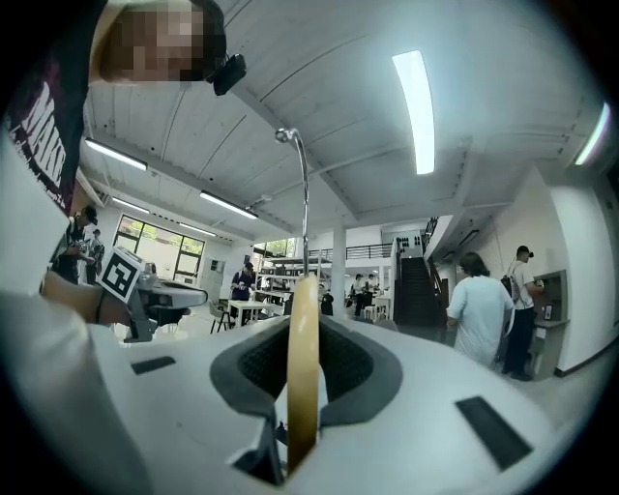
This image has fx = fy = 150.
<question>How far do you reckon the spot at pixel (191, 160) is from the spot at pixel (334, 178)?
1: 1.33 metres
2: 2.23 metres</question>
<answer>2</answer>
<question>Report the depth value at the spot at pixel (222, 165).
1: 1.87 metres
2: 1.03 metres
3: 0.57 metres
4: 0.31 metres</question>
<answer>1</answer>
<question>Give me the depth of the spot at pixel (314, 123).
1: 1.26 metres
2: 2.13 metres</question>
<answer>1</answer>
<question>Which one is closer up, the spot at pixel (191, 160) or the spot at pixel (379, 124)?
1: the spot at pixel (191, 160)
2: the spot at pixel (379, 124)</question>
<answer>2</answer>
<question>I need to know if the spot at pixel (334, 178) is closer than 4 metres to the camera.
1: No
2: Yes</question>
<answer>2</answer>
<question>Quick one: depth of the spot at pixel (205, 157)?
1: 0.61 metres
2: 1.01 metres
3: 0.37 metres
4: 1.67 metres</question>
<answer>4</answer>
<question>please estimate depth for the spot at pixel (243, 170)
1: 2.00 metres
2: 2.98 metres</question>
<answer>1</answer>
